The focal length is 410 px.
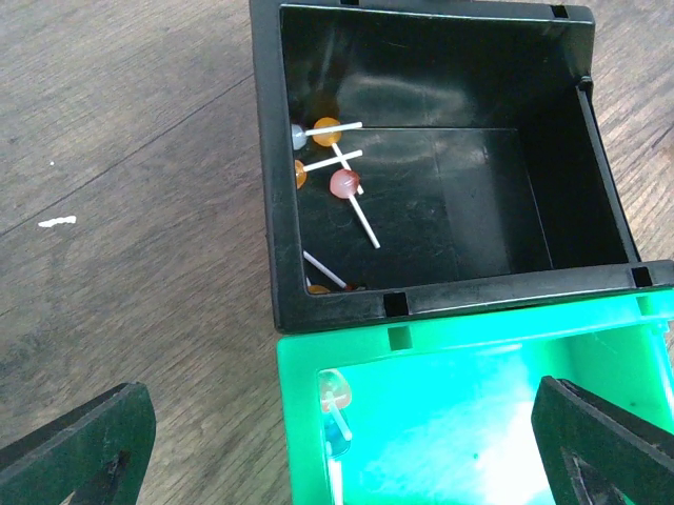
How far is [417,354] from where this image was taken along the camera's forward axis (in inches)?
4.71

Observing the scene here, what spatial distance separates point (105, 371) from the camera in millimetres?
173

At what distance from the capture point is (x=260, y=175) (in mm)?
208

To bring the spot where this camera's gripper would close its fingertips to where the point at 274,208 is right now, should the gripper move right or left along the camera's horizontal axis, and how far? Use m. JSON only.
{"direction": "left", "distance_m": 0.020}

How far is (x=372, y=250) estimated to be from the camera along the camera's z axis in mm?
206

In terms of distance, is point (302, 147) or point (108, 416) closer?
point (108, 416)

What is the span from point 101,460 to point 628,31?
38.0cm

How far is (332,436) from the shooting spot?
16.4 cm

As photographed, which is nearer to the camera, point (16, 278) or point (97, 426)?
point (97, 426)

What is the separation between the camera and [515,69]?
191mm

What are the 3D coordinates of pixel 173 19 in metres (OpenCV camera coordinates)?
(-0.091, -0.128, 0.220)

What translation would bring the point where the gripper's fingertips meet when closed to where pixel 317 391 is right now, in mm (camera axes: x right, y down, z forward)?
(-7, 2, 16)

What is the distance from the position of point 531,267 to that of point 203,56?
0.209 metres

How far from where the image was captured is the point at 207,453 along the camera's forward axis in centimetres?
17.3

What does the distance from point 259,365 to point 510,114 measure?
0.610ft

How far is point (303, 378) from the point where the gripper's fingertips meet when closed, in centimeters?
2.0

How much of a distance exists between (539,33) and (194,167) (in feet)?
0.544

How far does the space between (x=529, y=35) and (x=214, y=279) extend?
0.567ft

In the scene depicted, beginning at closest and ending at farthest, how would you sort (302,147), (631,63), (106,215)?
(106,215)
(302,147)
(631,63)

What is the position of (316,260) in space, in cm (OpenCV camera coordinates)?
(-1.2, 0.2, 19.6)

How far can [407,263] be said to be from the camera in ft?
0.681

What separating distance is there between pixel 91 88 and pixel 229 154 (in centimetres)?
7.4

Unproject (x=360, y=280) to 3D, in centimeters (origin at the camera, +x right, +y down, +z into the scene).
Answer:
(0.9, 1.2, 20.0)

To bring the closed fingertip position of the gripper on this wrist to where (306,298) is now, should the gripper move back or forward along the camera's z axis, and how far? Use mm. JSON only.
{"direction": "forward", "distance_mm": 21}

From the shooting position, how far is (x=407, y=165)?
0.727 ft

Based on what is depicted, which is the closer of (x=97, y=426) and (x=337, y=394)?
(x=97, y=426)

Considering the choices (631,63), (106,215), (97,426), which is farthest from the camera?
(631,63)
